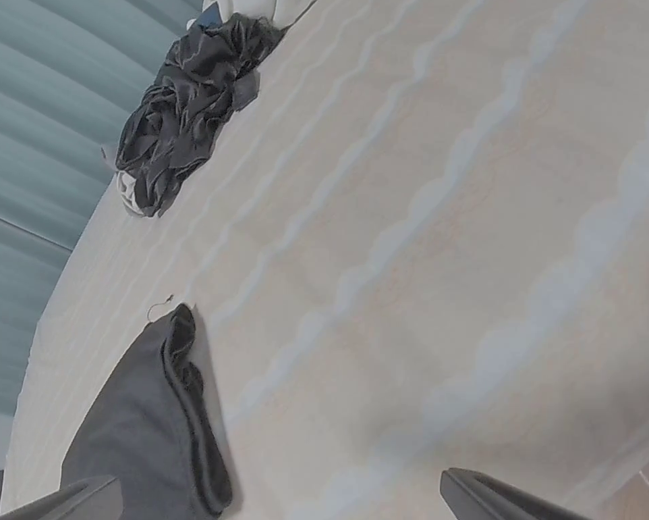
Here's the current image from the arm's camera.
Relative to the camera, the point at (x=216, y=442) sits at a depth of 18.4 cm.
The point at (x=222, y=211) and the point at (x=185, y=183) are 16.8 cm apart.
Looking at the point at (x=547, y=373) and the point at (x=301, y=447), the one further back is the point at (x=301, y=447).
